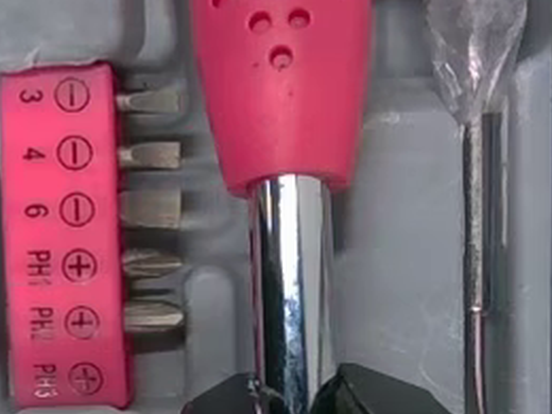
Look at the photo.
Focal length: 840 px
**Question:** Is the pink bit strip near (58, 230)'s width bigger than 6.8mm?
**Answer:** yes

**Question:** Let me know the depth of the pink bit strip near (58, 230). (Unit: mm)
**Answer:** 119mm.

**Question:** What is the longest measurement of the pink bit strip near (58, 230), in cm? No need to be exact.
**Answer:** Roughly 5cm at its longest.

